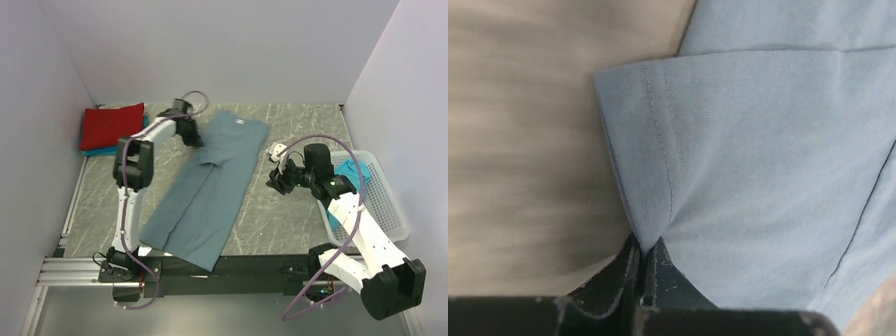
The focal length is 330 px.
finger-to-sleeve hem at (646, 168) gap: 3.6 centimetres
